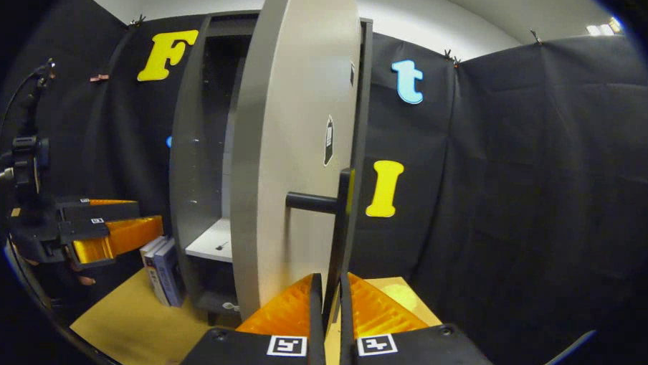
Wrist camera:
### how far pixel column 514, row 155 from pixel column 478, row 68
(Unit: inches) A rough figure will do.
22 inches.

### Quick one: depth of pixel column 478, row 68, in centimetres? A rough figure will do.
83 centimetres.

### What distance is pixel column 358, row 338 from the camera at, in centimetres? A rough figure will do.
7 centimetres.

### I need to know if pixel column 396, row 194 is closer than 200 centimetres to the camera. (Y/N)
Y.

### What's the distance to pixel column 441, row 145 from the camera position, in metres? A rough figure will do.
1.02 metres.

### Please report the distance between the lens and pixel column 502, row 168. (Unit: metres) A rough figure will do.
0.75 metres.

